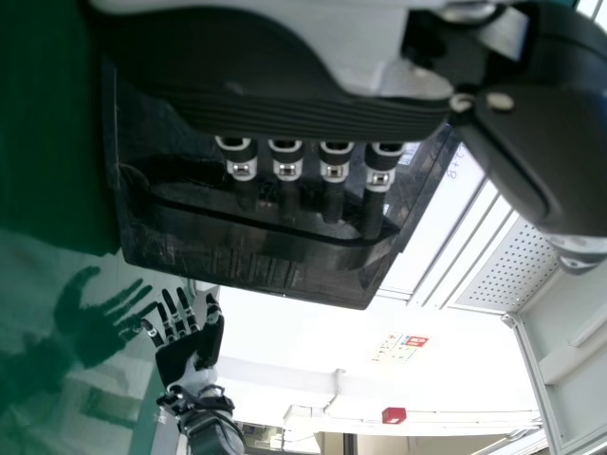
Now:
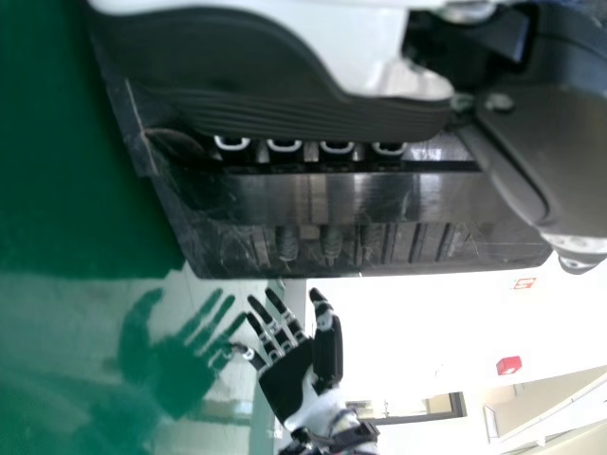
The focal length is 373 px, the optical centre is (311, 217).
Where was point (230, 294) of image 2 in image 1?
[149, 284]
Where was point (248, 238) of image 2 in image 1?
[164, 242]
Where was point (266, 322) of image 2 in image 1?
[171, 312]
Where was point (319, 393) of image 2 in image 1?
[197, 369]
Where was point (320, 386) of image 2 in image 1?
[199, 364]
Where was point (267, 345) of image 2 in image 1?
[168, 330]
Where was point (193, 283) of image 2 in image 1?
[122, 267]
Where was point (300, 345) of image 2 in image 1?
[192, 334]
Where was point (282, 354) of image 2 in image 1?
[177, 338]
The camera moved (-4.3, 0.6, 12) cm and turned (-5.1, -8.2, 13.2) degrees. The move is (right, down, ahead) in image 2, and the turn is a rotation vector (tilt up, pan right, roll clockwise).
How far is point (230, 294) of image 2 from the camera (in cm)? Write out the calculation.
In image 1: (149, 284)
Lens distortion: too large to triangulate
Estimated depth ≈ 36.9 cm
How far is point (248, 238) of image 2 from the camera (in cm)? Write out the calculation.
In image 1: (164, 242)
Lens distortion: too large to triangulate
Estimated depth ≈ 20.3 cm
